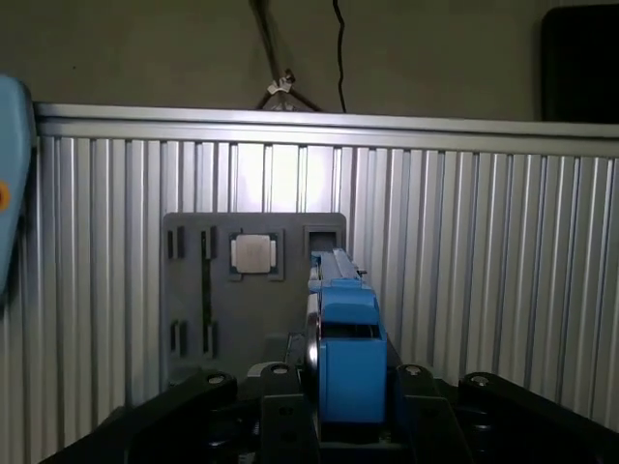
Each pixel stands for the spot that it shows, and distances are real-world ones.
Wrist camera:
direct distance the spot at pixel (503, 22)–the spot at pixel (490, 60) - 0.4 feet
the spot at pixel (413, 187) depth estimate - 1.4 feet
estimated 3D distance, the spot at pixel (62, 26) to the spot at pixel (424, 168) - 4.3 feet
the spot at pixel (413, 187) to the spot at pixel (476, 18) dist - 3.6 feet
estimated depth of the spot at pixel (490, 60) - 4.0 feet
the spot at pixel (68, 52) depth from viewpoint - 3.9 feet
